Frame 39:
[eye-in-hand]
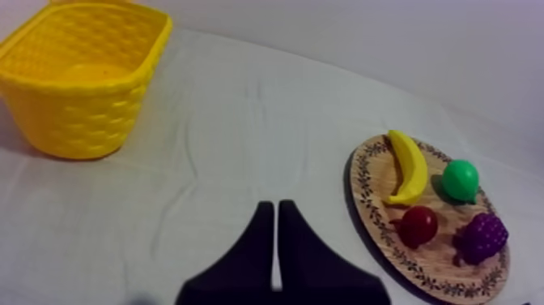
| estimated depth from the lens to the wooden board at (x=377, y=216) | 0.383 meters. |
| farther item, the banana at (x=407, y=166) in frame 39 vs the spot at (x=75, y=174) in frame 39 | The banana at (x=407, y=166) in frame 39. |
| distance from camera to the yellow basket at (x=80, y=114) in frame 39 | 0.258 meters. |
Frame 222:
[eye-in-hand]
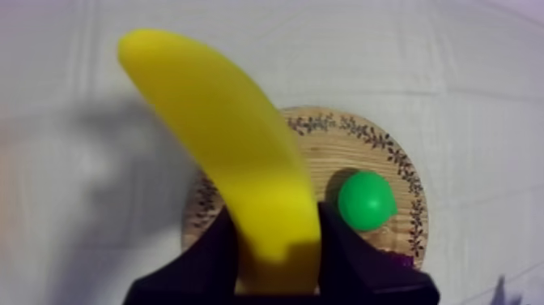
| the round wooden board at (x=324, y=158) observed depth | 0.389 meters. |
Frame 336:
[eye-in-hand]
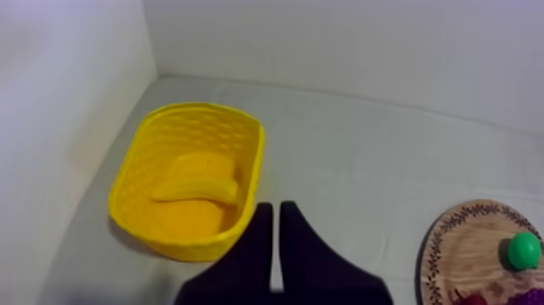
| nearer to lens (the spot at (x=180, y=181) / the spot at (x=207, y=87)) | The spot at (x=180, y=181). |
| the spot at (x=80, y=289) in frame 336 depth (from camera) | 0.398 meters. |
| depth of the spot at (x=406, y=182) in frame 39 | 0.433 meters. |
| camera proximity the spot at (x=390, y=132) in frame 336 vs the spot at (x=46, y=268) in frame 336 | The spot at (x=46, y=268) in frame 336. |
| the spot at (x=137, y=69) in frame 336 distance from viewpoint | 0.633 meters. |
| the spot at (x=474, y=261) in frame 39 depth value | 0.365 meters. |
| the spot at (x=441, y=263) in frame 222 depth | 0.416 meters. |
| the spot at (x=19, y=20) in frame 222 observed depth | 0.311 meters. |
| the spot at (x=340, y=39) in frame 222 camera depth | 0.411 meters. |
